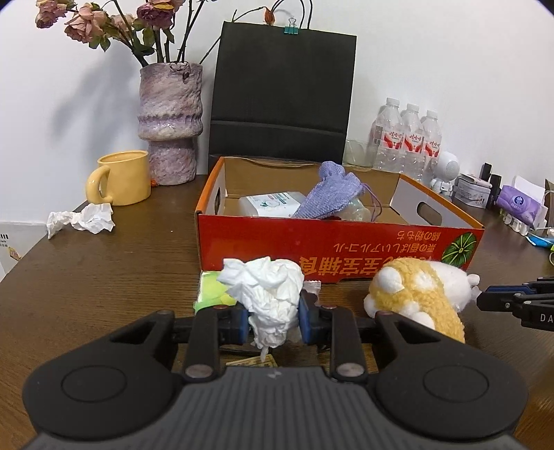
What's the as-the-crow-flies distance from the purple pouch at (x=329, y=193) to the green packet at (x=213, y=290) (mm)?

133

What's the as-the-crow-flies distance from the wipes pack at (x=273, y=204) to the crumpled white tissue at (x=266, y=290) (mm)?

186

What's the as-the-crow-flies distance from point (x=61, y=191) to the yellow mug at (x=121, y=178) (mm)?

418

What's the as-the-crow-flies distance from the vase at (x=170, y=121) to the red cardboard box at (x=332, y=238) (mm)?

366

What's the as-the-crow-flies distance from point (x=274, y=214) to point (x=407, y=85) (mm)?

536

What's the as-the-crow-flies distance from point (x=291, y=245) to point (x=222, y=178) (mm)?

198

